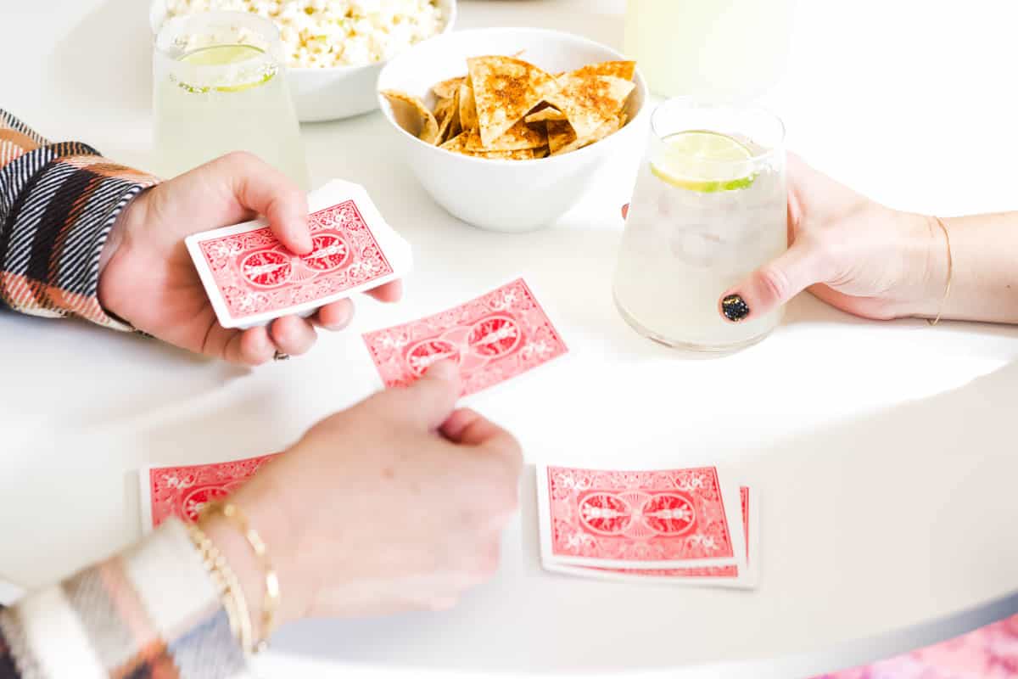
Depth-wise, of the bowl of tortilla chips located at <512, 120> and the spot at pixel <861, 554>, the nearer is the spot at pixel <861, 554>.
Depth-wise, of the pale yellow beverage located at <223, 101> and the spot at pixel <836, 562>, the nearer is the spot at pixel <836, 562>.
As the crow flies, the bowl of tortilla chips located at <512, 120> to the pale yellow beverage located at <223, 101> is 148 millimeters.
Straight-line distance, the playing card located at <289, 276> to the stemless wine glass located at <701, 222>: 196 millimeters.
The depth at the stemless wine glass located at <701, 222> is 643 millimeters.
